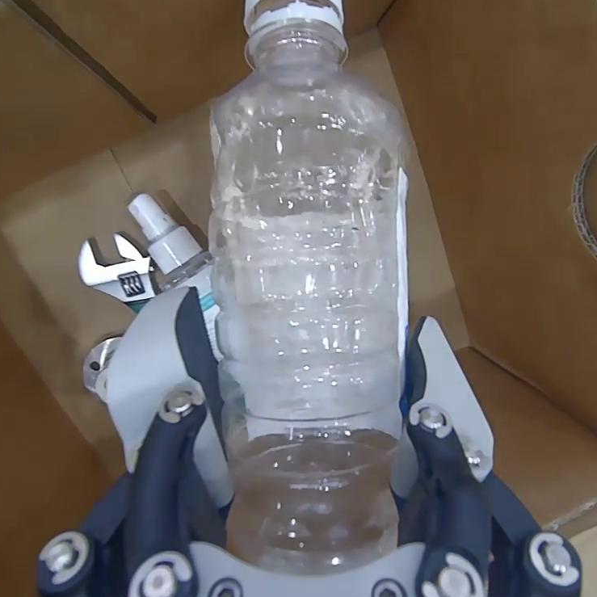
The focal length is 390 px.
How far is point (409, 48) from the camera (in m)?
0.207
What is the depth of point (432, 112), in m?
0.217
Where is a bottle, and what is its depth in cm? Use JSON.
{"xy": [309, 151], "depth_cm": 9.5}
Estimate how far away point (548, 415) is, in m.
0.226
